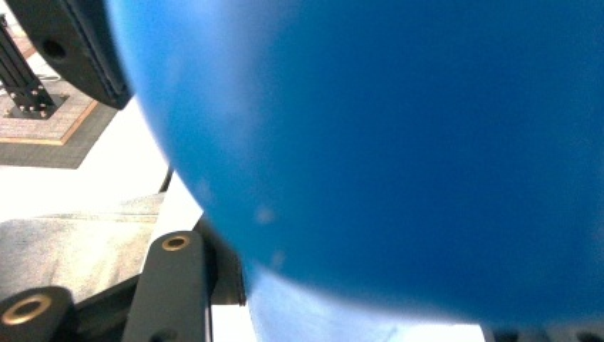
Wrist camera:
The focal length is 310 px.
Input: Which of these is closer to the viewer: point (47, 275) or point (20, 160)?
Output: The nearer to the camera, of point (47, 275) and point (20, 160), is point (47, 275).
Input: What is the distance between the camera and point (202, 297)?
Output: Point (202, 297) is at a depth of 6.3 centimeters.
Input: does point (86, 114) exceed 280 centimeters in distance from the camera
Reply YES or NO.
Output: NO
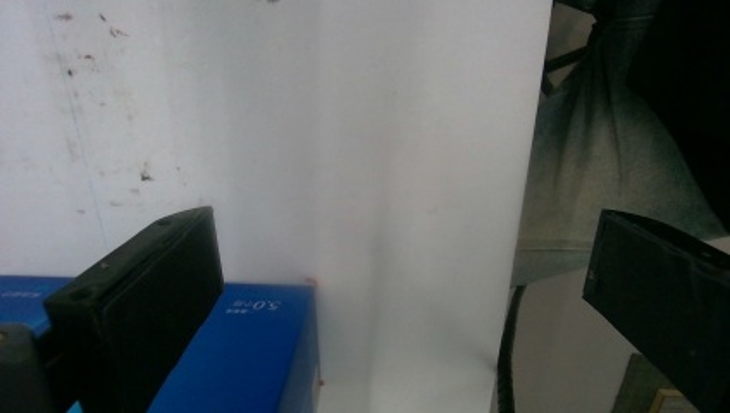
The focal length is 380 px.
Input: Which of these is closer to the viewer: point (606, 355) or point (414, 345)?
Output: The nearer to the camera, of point (606, 355) and point (414, 345), is point (414, 345).
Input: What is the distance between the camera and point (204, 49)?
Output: Point (204, 49) is at a depth of 22.6 centimeters.
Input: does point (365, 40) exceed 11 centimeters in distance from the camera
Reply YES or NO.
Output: YES
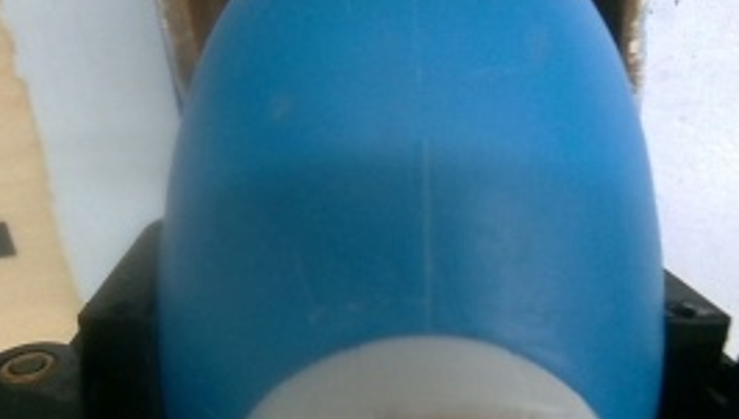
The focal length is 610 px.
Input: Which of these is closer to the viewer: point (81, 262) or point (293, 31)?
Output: The nearer to the camera, of point (81, 262) and point (293, 31), is point (293, 31).
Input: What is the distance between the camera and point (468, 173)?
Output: Point (468, 173) is at a depth of 6.8 centimeters.
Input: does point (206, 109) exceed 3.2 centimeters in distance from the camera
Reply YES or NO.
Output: YES
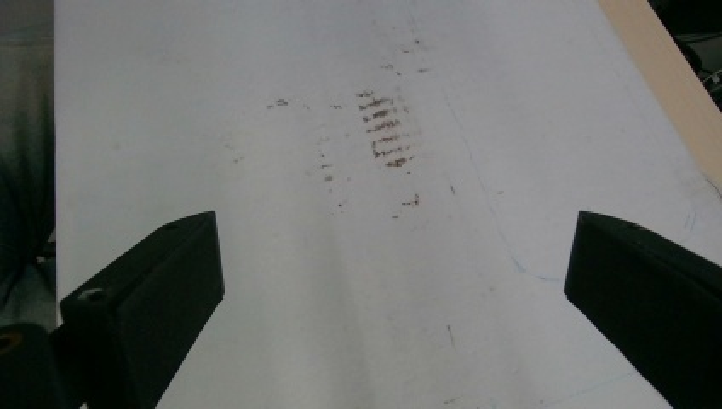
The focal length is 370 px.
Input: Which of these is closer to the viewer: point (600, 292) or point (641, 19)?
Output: The nearer to the camera, of point (600, 292) and point (641, 19), is point (600, 292).
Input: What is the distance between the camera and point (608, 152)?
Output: Point (608, 152) is at a depth of 31.8 centimeters.
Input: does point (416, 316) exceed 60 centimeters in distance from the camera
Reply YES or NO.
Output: NO
